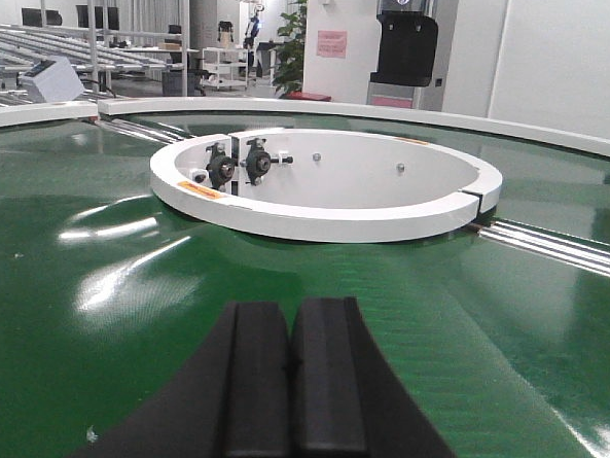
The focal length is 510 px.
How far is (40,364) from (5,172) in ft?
1.847

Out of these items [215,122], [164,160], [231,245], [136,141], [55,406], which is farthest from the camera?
[215,122]

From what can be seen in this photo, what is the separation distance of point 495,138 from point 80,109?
1109 millimetres

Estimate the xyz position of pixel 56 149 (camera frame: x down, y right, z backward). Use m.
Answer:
(-0.155, -0.486, -0.979)

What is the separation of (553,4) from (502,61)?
1.359ft

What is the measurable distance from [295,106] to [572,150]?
792 mm

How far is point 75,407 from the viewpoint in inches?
13.39

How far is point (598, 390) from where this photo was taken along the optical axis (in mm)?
401

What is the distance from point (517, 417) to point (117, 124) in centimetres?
114.9

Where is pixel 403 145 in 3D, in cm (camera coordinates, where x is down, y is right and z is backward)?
(-18.1, 21.5, -109.6)

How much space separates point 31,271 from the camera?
0.511m

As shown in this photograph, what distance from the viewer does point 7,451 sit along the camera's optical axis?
0.302 m

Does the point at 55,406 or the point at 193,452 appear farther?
the point at 55,406

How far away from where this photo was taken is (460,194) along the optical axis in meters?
0.737

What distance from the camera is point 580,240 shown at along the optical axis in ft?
2.322

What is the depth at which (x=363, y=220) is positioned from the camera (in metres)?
0.619

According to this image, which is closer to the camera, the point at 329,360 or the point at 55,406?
the point at 329,360

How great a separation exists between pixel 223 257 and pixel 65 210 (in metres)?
0.261

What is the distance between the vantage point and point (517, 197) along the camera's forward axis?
0.891 meters

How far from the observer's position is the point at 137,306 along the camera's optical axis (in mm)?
462

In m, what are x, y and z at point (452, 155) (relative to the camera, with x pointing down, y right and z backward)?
(-0.144, 0.289, -0.997)

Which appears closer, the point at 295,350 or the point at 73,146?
the point at 295,350

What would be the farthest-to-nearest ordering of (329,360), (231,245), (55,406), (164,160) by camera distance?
1. (164,160)
2. (231,245)
3. (55,406)
4. (329,360)
